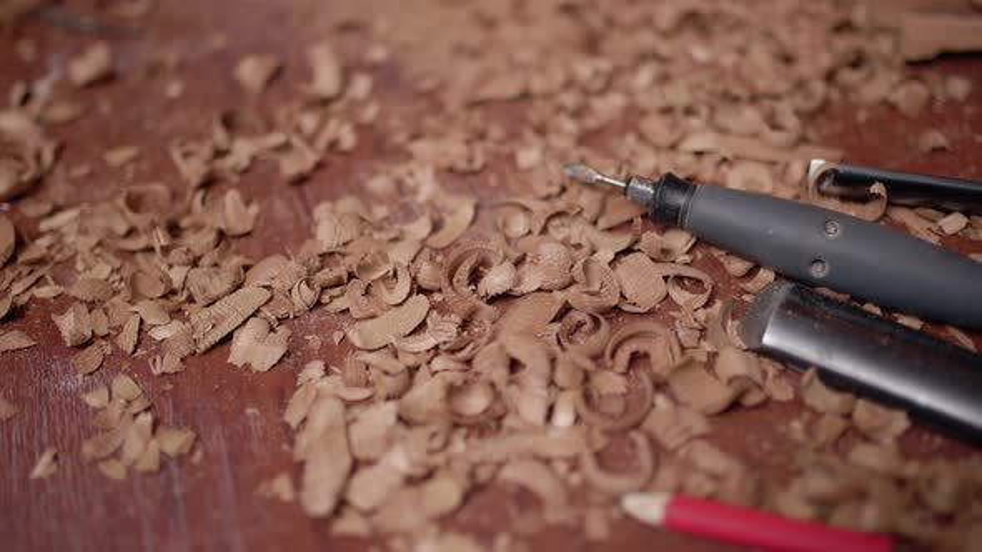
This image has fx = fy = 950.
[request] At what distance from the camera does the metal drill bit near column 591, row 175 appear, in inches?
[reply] 10.5 inches
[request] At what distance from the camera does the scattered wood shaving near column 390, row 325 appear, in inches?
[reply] 9.7 inches
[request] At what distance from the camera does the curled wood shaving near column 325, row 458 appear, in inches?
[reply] 8.8 inches
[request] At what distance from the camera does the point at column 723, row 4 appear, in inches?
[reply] 13.2 inches
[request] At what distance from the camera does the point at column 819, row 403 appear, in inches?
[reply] 8.7 inches
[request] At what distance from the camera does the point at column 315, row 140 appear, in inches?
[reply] 12.1 inches
